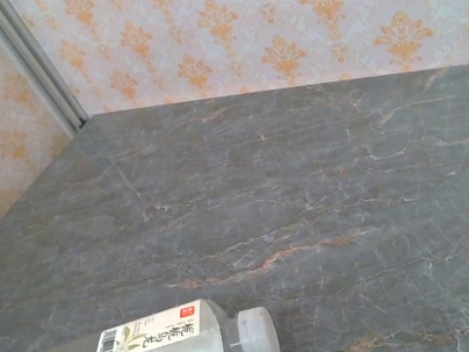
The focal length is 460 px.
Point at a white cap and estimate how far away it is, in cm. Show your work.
Position in the image: (258, 338)
Edges: (240, 342), (275, 333)
Span in the image = sqrt((275 - 240)^2 + (342 - 333)^2) = 36 px
Real span ≈ 2.4 cm
Depth = focal length * real span / span in the image = 460 * 2.4 / 36 = 30.7 cm
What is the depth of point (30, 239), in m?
0.573
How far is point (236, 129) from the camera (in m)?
0.560
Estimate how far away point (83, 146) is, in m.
0.708
